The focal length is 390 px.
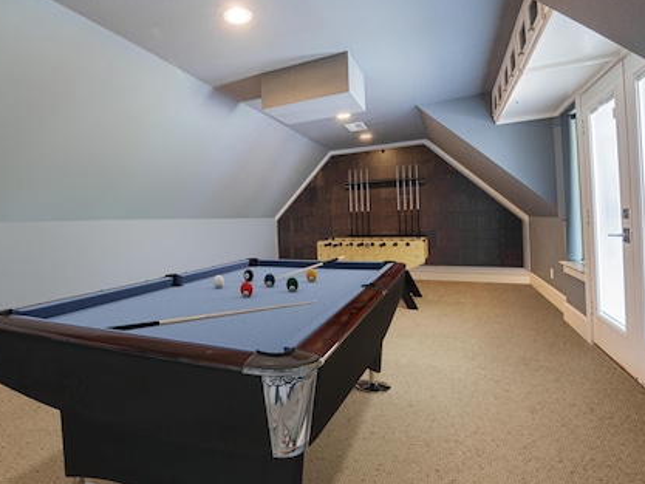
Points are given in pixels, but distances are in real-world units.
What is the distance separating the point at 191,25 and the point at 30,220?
84.1 inches

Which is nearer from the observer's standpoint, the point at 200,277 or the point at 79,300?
the point at 79,300

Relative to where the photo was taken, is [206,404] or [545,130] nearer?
[206,404]

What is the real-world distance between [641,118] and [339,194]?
4632mm

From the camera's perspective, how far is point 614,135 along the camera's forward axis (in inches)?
119

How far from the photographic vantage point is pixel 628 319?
2.76 m

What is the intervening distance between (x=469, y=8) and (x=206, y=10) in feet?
5.20

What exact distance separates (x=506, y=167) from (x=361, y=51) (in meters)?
2.21

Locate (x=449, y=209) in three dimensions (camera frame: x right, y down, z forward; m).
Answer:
(1.88, -0.53, 6.23)

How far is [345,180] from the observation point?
6717 mm

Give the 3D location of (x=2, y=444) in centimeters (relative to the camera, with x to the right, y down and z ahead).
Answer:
(-155, 97, 177)

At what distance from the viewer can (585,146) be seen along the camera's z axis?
131 inches

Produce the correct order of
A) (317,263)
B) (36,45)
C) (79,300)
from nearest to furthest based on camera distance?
(79,300) → (36,45) → (317,263)

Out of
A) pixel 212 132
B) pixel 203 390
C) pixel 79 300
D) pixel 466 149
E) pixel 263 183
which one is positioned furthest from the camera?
pixel 263 183

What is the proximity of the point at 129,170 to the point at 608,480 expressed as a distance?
147 inches

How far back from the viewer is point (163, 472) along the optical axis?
1323mm

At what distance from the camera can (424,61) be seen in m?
3.17

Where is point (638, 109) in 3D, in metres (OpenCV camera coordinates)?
(1.75, -0.77, 2.39)

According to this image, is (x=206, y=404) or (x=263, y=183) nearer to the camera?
(x=206, y=404)

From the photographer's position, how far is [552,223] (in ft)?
15.1

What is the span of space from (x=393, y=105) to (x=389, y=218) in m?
2.43

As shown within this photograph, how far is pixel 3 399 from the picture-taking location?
222cm

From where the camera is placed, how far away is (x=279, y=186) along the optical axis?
20.5 feet
